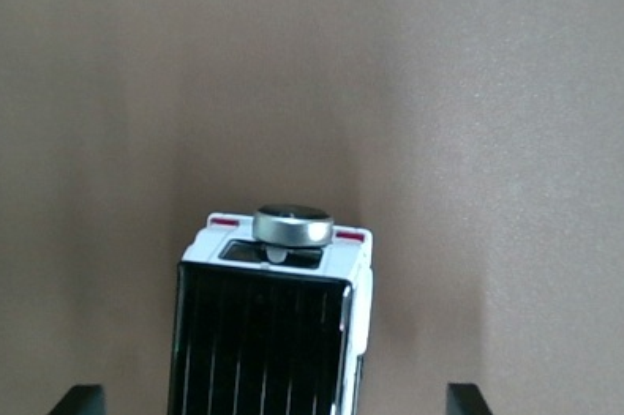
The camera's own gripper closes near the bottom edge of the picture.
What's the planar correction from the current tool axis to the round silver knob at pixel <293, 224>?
5 mm to the right / 49 mm up
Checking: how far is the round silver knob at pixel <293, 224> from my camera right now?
about 153 mm
